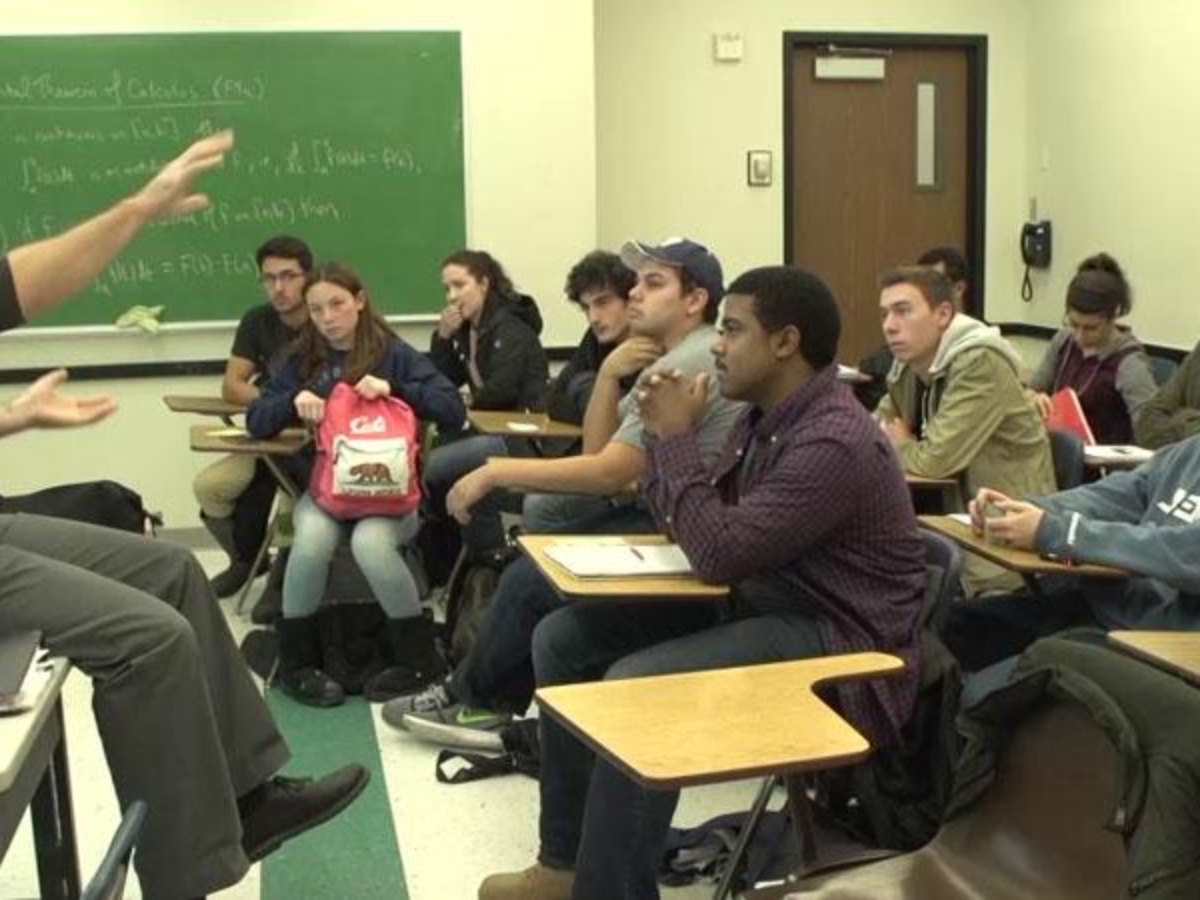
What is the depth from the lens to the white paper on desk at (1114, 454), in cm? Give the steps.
Opposite edges: (1084, 452), (1153, 454)
Physical size across the line of sight ≈ 18.1 cm
Size in the image = √((1153 - 1084)² + (454 - 452)²) = 69 px
Focal length ≈ 1460 px
Distance from the camera = focal length × physical size / size in the image = 1460 × 18.1 / 69 = 383.0 cm
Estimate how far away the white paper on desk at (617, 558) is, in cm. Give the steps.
Opposite edges: (554, 561), (687, 558)
Physical size across the line of sight ≈ 24.1 cm
Size in the image = √((687 - 554)² + (561 - 558)²) = 133 px
Distance from the camera = focal length × physical size / size in the image = 1460 × 24.1 / 133 = 264.6 cm
